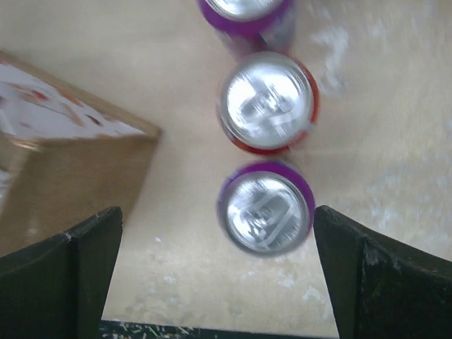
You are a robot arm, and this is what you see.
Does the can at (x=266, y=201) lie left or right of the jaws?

right

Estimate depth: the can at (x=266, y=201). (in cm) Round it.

20 cm

